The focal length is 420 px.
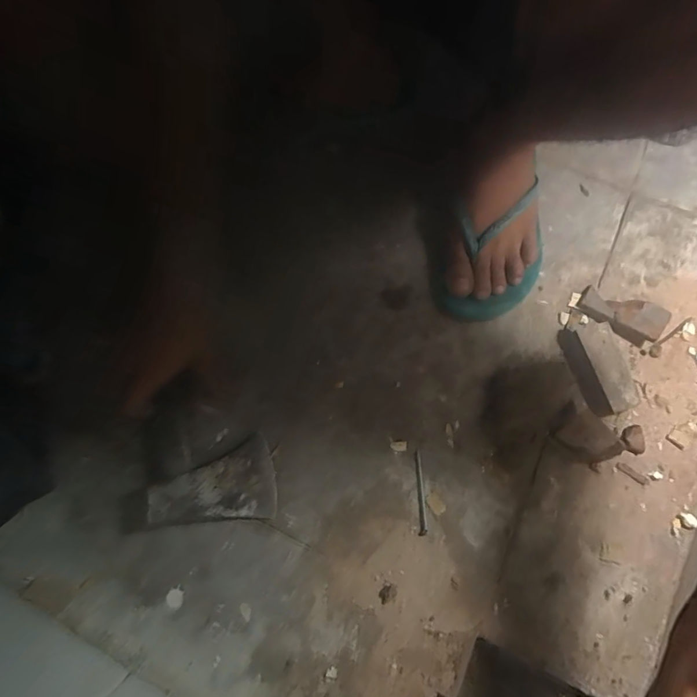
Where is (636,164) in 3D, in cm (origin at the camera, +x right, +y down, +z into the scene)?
(34.8, -22.2, 50.7)

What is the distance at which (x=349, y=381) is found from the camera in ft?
1.402

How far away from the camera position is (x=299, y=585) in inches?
14.73

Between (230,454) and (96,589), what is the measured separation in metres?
0.159

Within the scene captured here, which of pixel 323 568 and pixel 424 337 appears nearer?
pixel 323 568

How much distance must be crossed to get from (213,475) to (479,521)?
0.818 ft

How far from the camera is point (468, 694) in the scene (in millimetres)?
363

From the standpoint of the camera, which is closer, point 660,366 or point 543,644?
point 543,644

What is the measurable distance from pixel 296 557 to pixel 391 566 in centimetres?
8.6

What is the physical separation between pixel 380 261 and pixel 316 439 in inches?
8.03

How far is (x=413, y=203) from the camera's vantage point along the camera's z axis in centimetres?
46.9

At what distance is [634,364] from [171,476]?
1.536 feet

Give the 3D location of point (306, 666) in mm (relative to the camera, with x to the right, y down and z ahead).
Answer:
(-36, 270, 357)

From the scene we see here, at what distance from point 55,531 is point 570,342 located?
0.531 metres

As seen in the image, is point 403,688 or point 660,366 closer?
point 403,688

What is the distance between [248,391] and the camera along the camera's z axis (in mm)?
419

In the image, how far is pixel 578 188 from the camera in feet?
1.644

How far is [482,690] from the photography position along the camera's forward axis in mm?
363

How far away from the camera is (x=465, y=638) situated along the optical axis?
14.36 inches

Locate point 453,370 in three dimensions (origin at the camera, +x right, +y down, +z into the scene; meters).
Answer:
(0.108, 0.022, 0.431)

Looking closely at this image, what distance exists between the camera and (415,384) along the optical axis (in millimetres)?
427
